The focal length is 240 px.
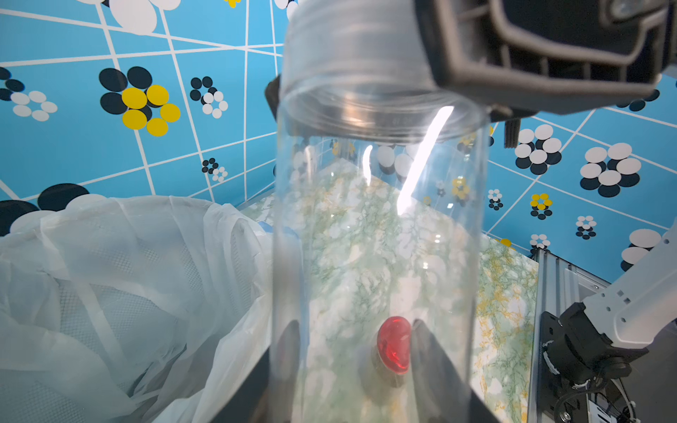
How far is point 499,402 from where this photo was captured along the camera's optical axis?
0.399 m

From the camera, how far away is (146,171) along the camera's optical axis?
0.462m

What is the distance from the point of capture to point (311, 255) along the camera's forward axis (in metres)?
0.067

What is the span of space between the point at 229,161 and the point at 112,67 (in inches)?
10.48

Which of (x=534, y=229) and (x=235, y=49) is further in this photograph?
(x=534, y=229)

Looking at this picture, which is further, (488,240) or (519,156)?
(488,240)

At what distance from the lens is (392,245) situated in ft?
0.209

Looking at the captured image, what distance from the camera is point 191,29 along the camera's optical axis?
1.391 feet

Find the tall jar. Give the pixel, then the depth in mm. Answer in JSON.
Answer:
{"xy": [382, 238], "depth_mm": 64}

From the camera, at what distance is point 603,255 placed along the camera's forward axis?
24.37 inches

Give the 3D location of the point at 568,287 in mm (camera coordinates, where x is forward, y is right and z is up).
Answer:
(609, 563, -215)

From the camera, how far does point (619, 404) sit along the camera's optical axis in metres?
0.387

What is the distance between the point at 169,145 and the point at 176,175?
0.213 ft

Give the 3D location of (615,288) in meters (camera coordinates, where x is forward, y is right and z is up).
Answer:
(0.349, 0.392, -0.126)

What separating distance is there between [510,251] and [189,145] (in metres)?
0.855

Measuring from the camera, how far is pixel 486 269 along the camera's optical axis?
2.009ft

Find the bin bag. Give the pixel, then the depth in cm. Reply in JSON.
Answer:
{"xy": [109, 277], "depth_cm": 26.6}

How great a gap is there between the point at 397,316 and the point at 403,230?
21 millimetres
